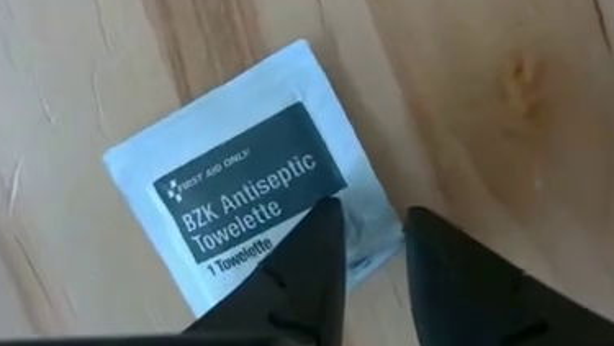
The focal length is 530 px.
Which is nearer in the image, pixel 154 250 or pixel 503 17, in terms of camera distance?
pixel 503 17

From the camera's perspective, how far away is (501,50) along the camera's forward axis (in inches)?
3.26

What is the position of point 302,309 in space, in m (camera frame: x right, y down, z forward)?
(-0.001, 0.017, 0.067)

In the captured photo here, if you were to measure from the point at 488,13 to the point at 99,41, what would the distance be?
68mm

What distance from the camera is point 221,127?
0.095 metres

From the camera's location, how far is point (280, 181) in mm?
96

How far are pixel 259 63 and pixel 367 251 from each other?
3.9cm

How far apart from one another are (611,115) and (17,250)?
0.380 ft

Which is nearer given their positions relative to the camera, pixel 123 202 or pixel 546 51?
pixel 546 51

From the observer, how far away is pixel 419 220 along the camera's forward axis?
0.309ft

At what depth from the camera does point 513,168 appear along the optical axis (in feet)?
0.289

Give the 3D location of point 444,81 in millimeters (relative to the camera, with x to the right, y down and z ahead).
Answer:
(23, -15, 86)

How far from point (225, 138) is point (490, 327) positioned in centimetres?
5.5

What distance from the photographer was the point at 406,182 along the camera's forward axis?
0.303 feet

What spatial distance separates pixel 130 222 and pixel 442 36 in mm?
68

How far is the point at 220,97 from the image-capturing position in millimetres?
94

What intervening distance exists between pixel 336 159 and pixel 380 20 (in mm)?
25

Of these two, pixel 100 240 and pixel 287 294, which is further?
pixel 100 240

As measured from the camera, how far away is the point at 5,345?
0.124 feet

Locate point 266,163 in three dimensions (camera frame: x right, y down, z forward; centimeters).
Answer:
(-0.7, -0.2, 9.6)

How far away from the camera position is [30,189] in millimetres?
108
